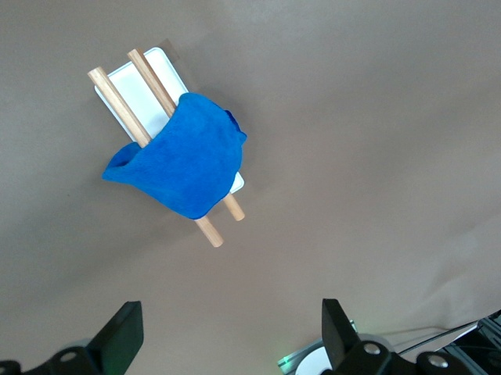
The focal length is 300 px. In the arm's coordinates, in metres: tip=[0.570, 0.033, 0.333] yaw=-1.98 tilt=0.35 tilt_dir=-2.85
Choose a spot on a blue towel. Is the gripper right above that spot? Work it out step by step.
Blue towel: pixel (186, 168)
Spot straight below the gripper: (202, 185)
Offset right in the image: about -0.017 m
Offset up in the image: about 0.023 m
Image right, in the arm's axes = (cos(yaw), sin(yaw)) = (cos(-1.98), sin(-1.98)) = (-0.398, -0.917)
Image up, in the arm's axes = (-sin(yaw), cos(yaw)) = (0.917, -0.398)
Move = offset right * image right + offset up * image up = -0.017 * (-0.398, -0.917) + 0.023 * (0.917, -0.398) = (0.028, 0.006) m
Target = tip + move = (0.570, 0.033) + (0.028, 0.006) = (0.598, 0.039) m
Distance to move = sqrt(0.028^2 + 0.006^2) = 0.029 m
Lined up (within 0.02 m)? 0.029 >= 0.02, so no
